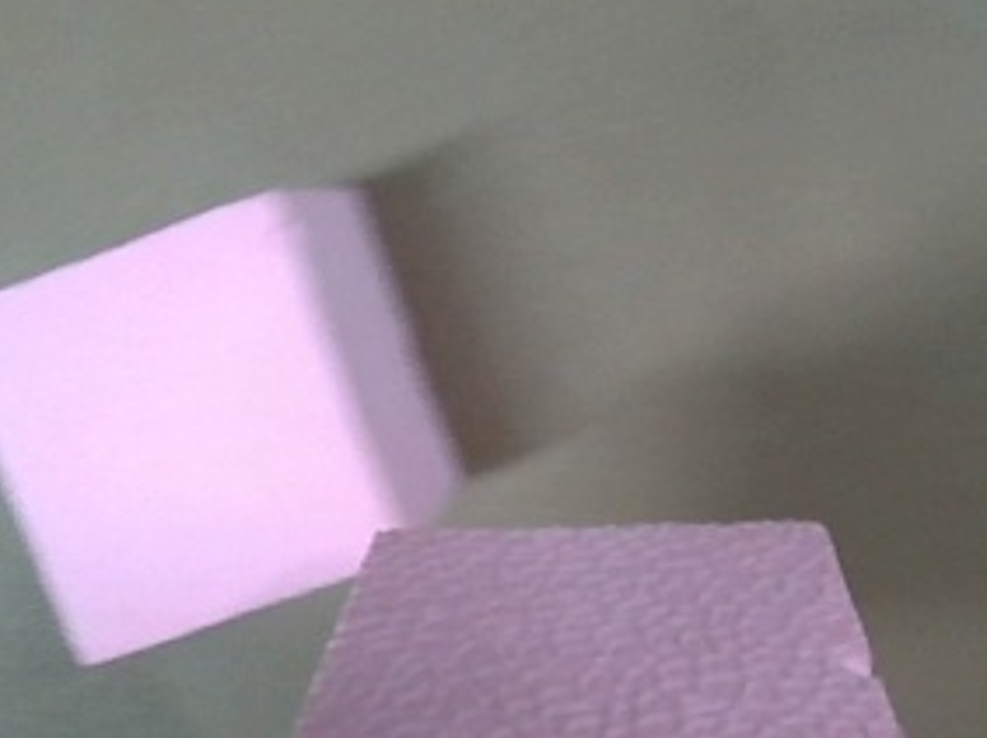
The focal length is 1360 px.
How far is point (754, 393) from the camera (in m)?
0.283
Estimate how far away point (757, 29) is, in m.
0.268
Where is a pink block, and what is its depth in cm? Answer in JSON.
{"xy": [201, 403], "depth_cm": 21.9}
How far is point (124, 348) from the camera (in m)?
0.217
